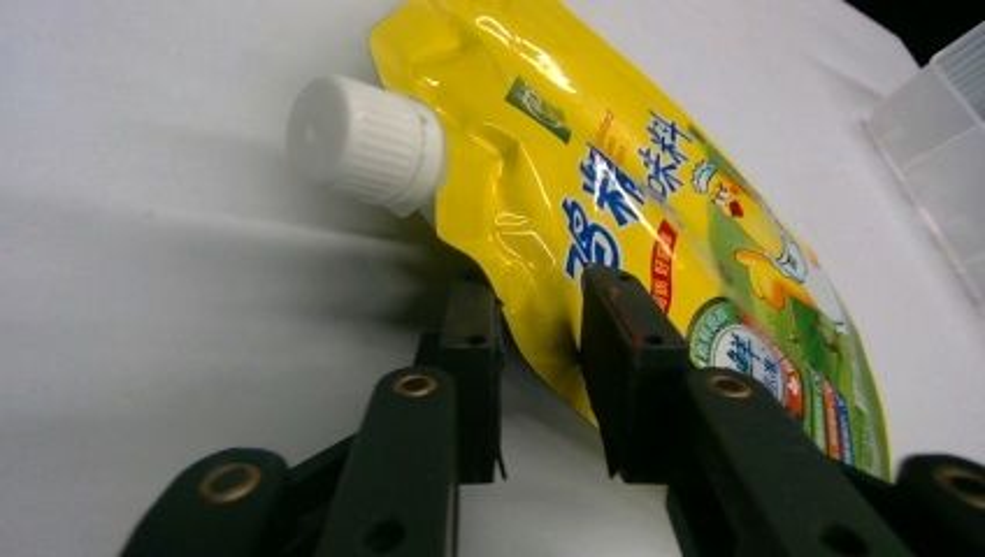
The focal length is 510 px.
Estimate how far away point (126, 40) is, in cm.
11.3
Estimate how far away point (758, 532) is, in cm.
4.9
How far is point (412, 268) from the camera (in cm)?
12.4
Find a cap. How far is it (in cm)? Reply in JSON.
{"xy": [363, 133], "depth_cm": 7.9}
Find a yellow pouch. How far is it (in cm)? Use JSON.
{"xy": [588, 179], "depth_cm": 11.2}
